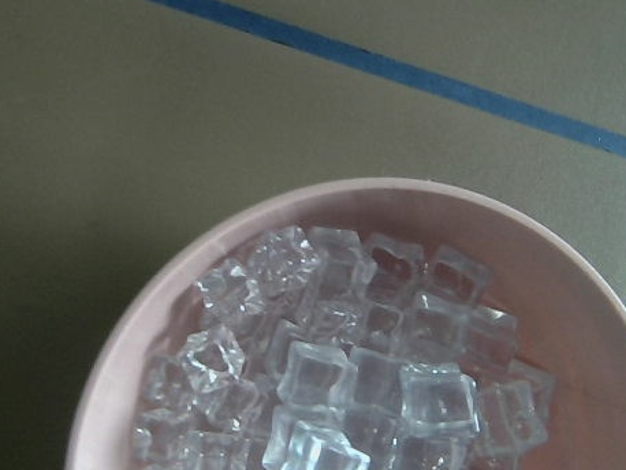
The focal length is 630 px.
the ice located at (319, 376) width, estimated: 2.7cm.
